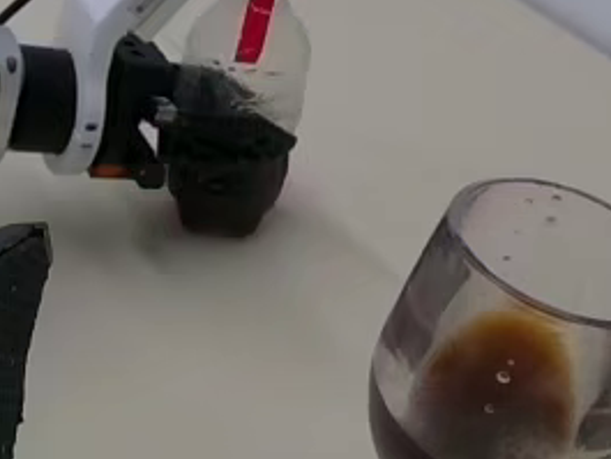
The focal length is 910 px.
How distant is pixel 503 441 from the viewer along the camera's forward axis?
0.227 meters

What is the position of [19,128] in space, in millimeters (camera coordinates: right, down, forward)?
(-127, -45, 394)

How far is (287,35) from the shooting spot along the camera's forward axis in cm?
42.5

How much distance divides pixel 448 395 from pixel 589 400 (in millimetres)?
33

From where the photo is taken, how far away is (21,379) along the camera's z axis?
0.092 m

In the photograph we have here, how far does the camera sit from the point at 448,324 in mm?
227

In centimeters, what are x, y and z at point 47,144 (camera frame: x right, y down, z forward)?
(-11.7, -3.8, 40.3)

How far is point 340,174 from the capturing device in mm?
540

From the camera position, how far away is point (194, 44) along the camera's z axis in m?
0.425

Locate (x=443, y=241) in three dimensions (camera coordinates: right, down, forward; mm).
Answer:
(35, 3, 233)

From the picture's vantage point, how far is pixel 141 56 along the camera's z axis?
0.409 metres

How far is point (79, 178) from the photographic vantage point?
1.551 feet

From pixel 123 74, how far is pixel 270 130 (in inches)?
3.03

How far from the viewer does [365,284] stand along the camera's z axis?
46.1 centimetres
